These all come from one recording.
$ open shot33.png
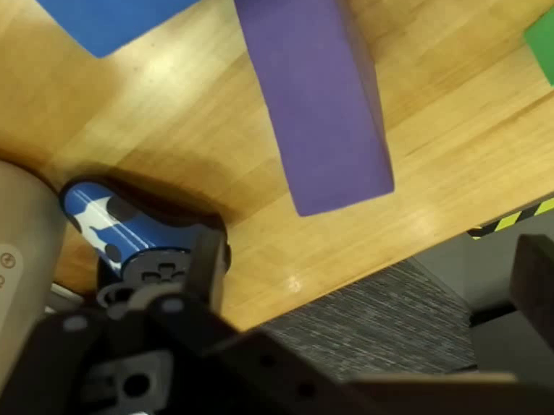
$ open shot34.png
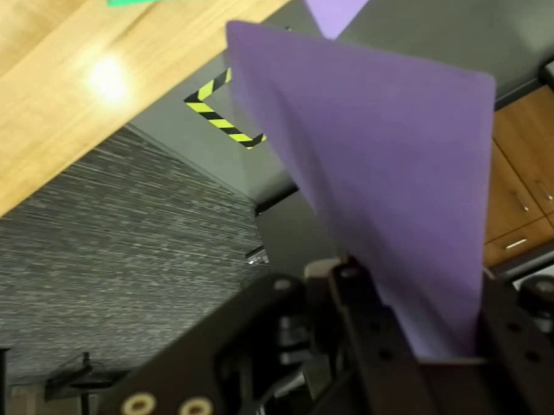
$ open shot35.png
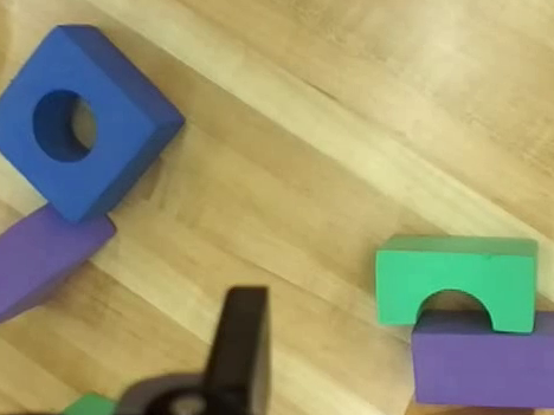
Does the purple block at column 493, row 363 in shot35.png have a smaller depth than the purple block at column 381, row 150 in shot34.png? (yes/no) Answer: no
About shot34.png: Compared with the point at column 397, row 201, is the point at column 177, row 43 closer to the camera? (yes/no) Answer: no
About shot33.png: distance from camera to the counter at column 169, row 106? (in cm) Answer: 25.5
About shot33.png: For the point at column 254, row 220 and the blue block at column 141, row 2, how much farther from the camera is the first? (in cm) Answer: 13.9
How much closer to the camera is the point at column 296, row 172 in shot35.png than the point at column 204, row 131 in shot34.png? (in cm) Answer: 145.9
